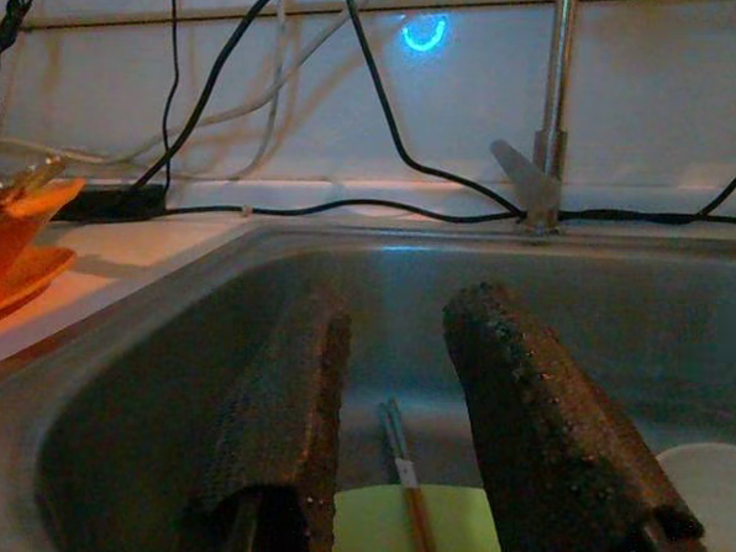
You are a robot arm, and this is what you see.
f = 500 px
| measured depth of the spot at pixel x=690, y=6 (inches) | 16.8 |
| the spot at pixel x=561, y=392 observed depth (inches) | 2.6 |
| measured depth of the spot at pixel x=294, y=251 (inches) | 16.7 |
